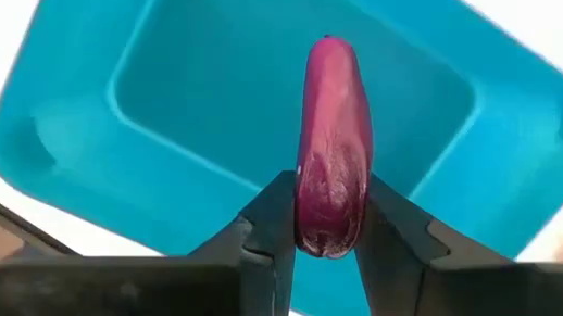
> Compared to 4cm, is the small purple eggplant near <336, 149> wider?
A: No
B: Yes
A: No
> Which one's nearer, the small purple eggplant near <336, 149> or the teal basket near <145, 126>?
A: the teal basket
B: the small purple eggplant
B: the small purple eggplant
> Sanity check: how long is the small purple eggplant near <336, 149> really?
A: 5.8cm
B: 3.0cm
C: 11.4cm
A: 5.8cm
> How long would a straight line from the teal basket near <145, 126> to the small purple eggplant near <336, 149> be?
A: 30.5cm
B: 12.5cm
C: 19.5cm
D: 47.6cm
B: 12.5cm
